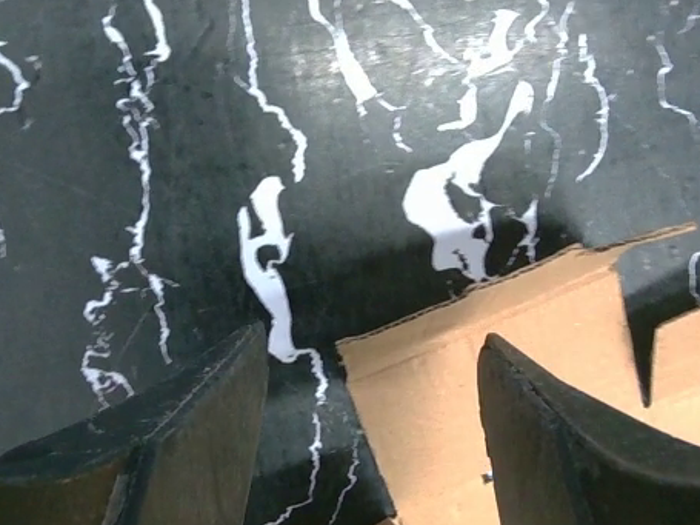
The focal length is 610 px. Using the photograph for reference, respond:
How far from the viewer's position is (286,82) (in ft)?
0.509

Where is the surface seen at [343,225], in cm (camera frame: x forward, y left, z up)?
(16.7, 0.2, 1.0)

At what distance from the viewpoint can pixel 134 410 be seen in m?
0.095

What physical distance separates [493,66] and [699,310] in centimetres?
9.7

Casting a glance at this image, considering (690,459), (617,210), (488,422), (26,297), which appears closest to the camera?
(690,459)

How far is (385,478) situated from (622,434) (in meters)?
0.117

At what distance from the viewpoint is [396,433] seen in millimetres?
184

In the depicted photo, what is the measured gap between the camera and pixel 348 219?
167 millimetres

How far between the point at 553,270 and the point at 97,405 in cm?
13.5

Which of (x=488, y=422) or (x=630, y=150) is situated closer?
(x=488, y=422)

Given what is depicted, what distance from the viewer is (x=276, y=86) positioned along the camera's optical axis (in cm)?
15.5

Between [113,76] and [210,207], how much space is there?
3.9cm

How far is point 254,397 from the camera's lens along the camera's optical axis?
13.9 cm

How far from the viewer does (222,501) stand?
0.109 metres

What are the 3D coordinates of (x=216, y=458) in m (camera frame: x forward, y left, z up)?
(0.105, 0.023, -0.034)

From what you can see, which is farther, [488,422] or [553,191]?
[553,191]

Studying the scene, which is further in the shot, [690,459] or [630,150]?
[630,150]

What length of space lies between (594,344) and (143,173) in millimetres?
142

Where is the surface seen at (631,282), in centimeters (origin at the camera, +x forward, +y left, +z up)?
(18.7, -8.9, -0.6)

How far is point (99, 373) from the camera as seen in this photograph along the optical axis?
165 mm

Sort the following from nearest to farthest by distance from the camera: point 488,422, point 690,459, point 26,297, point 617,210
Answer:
1. point 690,459
2. point 488,422
3. point 26,297
4. point 617,210

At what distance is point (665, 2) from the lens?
167 mm

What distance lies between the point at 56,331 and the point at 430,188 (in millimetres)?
107
